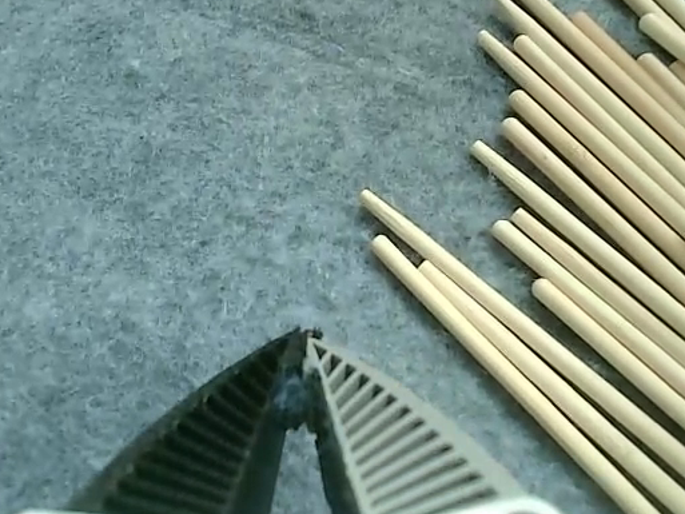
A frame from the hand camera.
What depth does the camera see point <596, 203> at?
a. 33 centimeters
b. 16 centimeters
b
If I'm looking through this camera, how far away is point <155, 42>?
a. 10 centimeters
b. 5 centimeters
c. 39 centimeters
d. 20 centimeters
d
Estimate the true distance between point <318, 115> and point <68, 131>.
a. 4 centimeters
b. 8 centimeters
b
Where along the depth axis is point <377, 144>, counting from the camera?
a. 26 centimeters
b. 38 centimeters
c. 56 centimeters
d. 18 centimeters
d
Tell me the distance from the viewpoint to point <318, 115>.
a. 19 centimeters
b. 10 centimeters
a
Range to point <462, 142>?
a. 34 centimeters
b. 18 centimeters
b
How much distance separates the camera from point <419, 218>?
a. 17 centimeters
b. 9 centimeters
a
